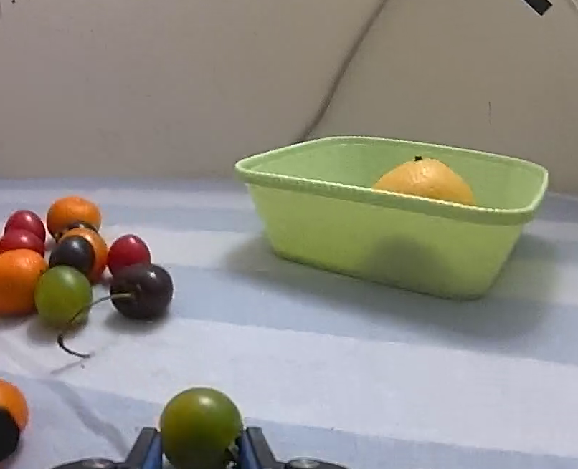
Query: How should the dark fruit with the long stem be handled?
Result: Gently, to avoid bruising it
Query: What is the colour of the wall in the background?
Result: The wall is a beige or off-white colour.
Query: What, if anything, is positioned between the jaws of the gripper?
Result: A small round green fruit
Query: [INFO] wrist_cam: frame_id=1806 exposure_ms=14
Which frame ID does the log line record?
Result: 1806
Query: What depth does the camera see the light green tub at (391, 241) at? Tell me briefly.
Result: Maybe 26.2cm.
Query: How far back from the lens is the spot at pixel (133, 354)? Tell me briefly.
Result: About 21.4cm from the camera.
